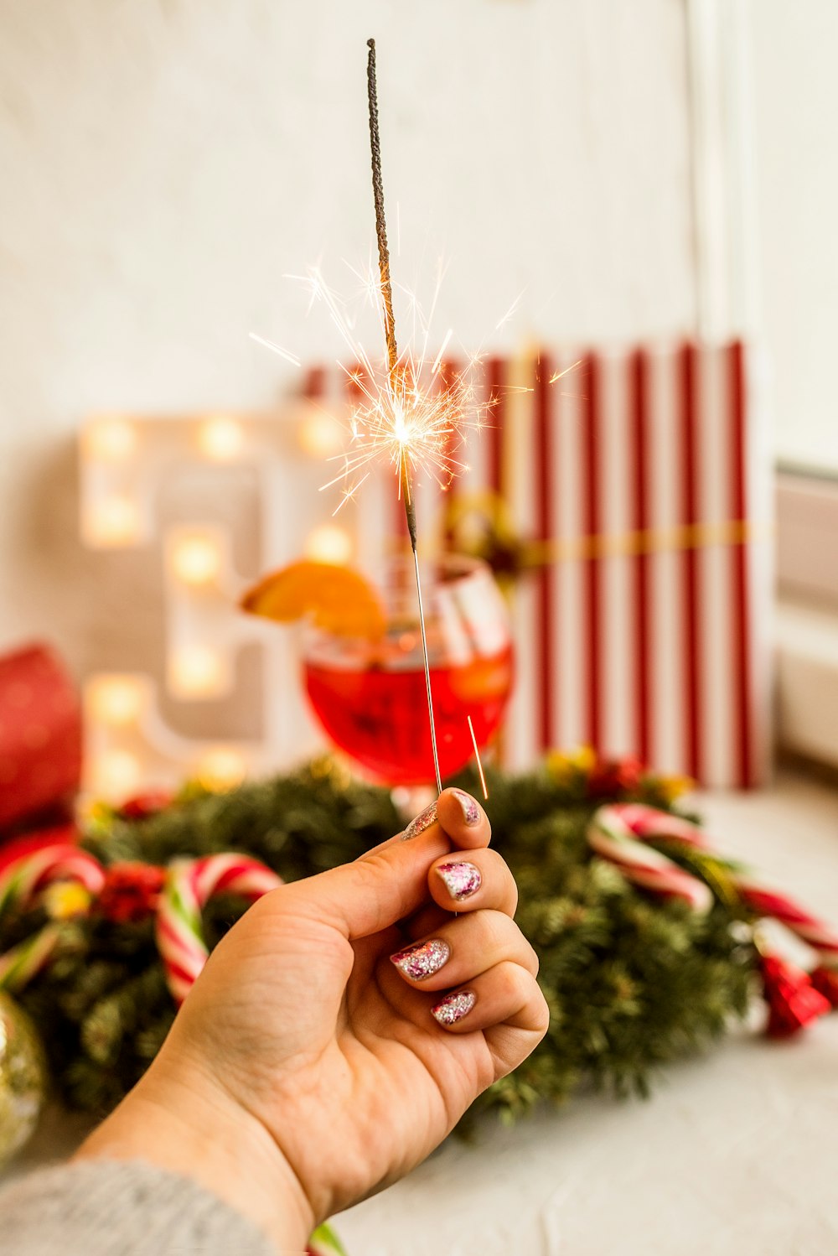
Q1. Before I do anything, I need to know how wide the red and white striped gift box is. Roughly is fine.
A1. about 29 cm

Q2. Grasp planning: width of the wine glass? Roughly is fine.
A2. about 10 cm

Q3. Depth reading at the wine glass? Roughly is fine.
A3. about 81 cm

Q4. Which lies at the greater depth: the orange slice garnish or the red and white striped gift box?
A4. the red and white striped gift box

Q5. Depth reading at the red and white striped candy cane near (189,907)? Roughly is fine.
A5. about 74 cm

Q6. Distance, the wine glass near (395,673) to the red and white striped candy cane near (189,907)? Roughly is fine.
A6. about 15 cm

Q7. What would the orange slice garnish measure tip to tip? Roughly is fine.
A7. about 6 cm

